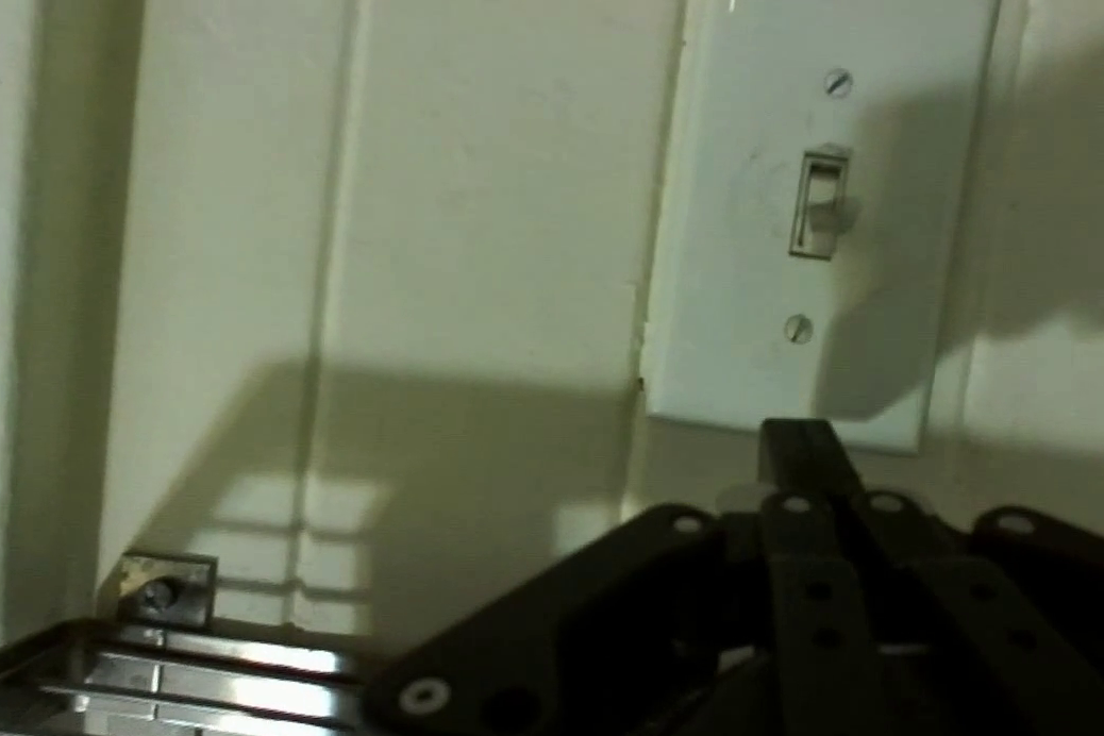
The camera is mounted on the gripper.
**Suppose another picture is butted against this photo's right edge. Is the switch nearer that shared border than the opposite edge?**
Yes

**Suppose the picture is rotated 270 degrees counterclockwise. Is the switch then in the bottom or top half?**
Bottom

